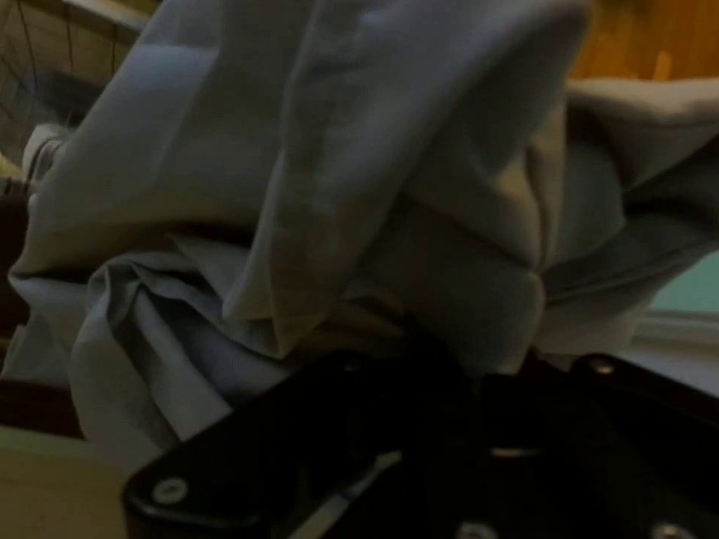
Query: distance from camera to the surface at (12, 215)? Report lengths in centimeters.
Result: 48.1
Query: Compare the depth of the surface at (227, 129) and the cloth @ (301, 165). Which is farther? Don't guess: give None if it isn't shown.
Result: surface at (227, 129)
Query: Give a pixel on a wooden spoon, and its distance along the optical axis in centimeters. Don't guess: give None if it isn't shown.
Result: None
